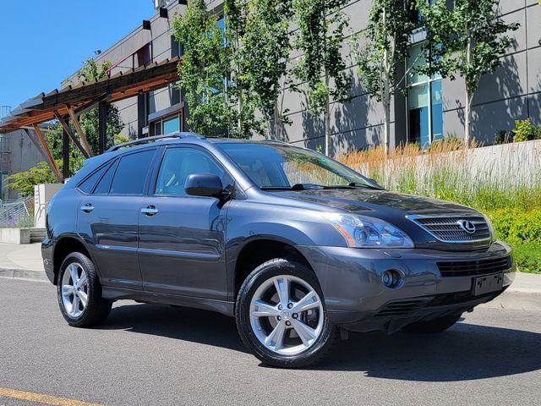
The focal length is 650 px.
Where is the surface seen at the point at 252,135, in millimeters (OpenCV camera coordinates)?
(-714, -2639, 25453)

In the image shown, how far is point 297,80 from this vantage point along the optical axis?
25562mm

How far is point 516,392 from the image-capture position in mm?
4184

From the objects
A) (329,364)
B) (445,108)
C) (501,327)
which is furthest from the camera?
(445,108)

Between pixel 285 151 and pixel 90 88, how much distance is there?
861 inches

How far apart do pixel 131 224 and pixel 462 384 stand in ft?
10.7

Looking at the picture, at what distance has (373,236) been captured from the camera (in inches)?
178

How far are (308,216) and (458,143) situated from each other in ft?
31.4

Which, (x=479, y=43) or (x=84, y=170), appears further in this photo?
(x=479, y=43)

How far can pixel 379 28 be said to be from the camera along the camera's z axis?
18375 millimetres

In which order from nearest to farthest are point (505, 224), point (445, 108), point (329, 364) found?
point (329, 364) < point (505, 224) < point (445, 108)

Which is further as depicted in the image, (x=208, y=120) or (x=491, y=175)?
(x=208, y=120)

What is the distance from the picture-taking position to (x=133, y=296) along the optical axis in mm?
6223

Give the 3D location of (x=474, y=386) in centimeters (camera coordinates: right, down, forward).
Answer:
(136, 123, 432)

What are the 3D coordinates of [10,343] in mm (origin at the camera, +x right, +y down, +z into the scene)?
(-2439, 1321, 6082)

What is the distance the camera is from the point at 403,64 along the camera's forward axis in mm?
20516

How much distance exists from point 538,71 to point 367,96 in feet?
21.3

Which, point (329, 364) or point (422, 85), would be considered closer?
point (329, 364)

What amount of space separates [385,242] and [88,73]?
40046mm

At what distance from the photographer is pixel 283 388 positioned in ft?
14.4

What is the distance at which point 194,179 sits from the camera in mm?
5266

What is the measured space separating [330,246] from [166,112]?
32503mm

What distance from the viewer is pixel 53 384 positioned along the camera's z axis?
15.1ft
